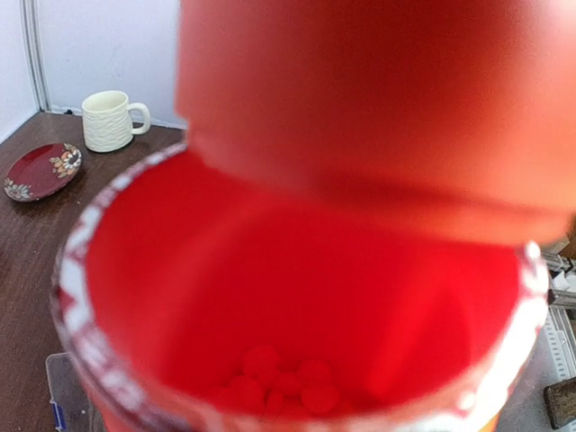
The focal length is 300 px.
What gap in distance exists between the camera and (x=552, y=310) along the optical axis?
46.5cm

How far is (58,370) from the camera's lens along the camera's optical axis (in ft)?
0.77

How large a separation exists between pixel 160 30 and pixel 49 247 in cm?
44.5

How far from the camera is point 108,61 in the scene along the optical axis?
1.675 feet

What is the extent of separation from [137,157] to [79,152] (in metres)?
0.11

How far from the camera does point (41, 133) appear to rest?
0.47m

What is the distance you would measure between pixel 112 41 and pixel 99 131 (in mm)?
230

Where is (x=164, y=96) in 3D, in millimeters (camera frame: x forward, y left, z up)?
(577, 287, 280)

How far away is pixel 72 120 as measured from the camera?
20.49 inches

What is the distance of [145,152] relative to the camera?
500 mm

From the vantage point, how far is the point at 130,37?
0.48 meters

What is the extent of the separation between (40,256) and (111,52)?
454 mm

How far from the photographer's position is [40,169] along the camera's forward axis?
15.82 inches

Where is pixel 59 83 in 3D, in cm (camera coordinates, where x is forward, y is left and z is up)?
(53.6, 58.5, 35.2)

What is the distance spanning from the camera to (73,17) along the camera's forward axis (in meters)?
0.43

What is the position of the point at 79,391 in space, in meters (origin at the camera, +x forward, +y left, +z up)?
(0.231, 0.228, -0.174)
